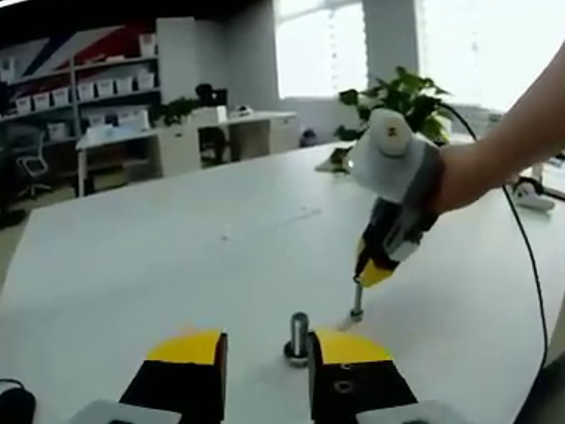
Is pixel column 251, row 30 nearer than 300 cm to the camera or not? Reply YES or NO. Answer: NO
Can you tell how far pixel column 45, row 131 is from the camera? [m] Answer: 4.035 m
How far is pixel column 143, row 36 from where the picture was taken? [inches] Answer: 179.8 in
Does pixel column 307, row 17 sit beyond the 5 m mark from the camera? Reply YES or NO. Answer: NO
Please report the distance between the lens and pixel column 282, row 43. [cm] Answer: 426.7 cm
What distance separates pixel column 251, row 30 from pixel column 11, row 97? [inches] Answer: 175.6 in
